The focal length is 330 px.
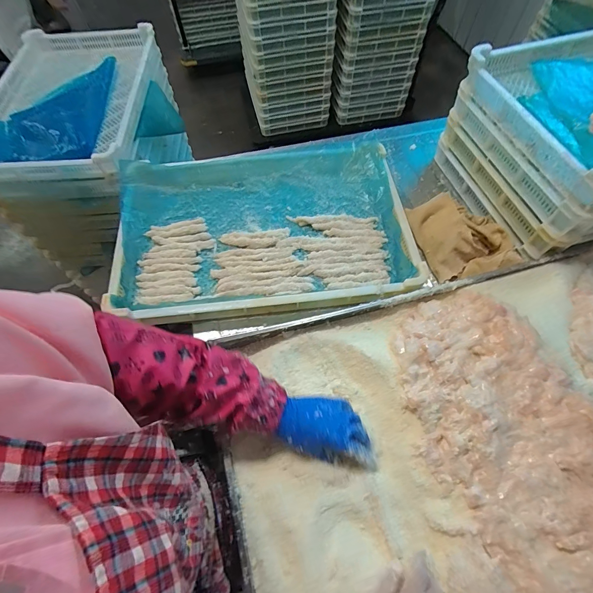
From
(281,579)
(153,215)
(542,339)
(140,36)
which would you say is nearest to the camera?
(281,579)

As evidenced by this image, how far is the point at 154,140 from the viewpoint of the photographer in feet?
3.266

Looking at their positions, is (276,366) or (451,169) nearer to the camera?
(276,366)

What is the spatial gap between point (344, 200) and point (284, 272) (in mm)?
239

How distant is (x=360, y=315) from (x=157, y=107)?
0.905 metres

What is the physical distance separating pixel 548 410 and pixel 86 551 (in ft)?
1.745

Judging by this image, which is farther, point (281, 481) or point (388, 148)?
point (388, 148)

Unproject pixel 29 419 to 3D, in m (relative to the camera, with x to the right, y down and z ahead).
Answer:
(-0.166, 0.076, 0.203)

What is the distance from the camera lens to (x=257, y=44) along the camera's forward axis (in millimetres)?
1515

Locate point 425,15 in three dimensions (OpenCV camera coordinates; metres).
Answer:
(0.599, -1.304, 1.519)

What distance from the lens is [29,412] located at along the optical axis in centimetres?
20.3

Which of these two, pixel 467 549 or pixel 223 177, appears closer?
pixel 467 549

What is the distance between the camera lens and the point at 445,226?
2.154ft

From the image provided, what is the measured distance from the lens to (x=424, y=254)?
69.3 cm

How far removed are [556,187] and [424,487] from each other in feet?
1.718

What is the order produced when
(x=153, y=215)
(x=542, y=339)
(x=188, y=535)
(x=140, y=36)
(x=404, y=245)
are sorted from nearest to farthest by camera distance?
1. (x=188, y=535)
2. (x=542, y=339)
3. (x=404, y=245)
4. (x=153, y=215)
5. (x=140, y=36)

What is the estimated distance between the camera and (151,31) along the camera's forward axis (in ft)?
3.524

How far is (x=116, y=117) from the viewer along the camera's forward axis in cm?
92.3

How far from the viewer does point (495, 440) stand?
1.434ft

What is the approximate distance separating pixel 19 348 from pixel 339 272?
0.514 m

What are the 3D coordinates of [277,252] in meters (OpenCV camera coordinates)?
(-0.039, -0.091, 0.677)

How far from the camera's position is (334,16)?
1.471 m

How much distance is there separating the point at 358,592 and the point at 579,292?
57.1 centimetres
